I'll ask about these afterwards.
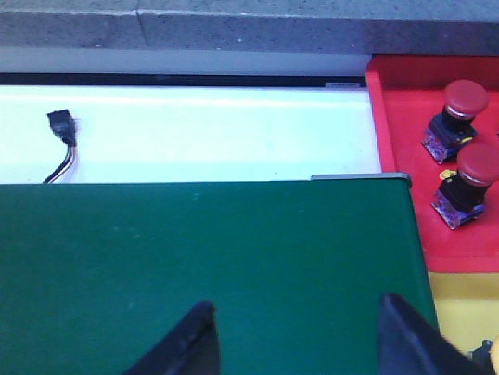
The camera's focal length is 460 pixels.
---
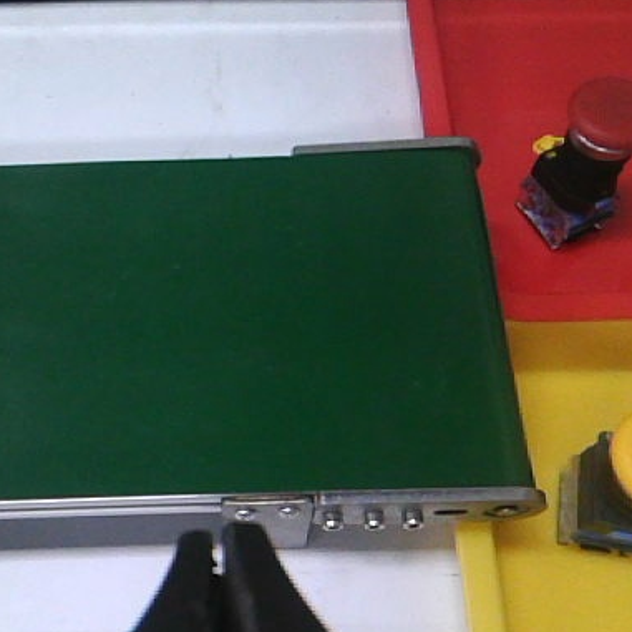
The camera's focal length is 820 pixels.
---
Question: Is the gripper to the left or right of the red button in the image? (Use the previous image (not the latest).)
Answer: left

